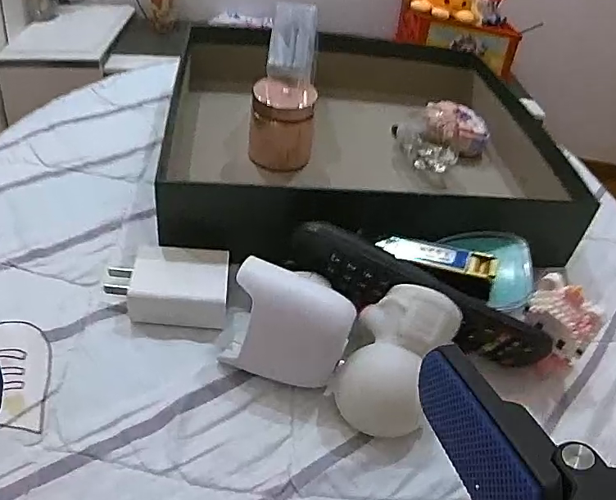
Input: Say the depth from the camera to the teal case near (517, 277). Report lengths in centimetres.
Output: Roughly 26.5 cm.
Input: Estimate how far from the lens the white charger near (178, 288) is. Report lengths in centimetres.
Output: Roughly 24.2 cm.
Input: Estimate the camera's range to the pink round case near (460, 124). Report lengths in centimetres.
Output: Roughly 39.2 cm.
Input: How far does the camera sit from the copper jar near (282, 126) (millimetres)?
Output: Roughly 328 mm.
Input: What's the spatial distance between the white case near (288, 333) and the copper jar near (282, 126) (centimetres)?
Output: Roughly 16.1 cm.
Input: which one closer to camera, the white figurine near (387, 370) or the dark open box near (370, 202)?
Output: The white figurine.
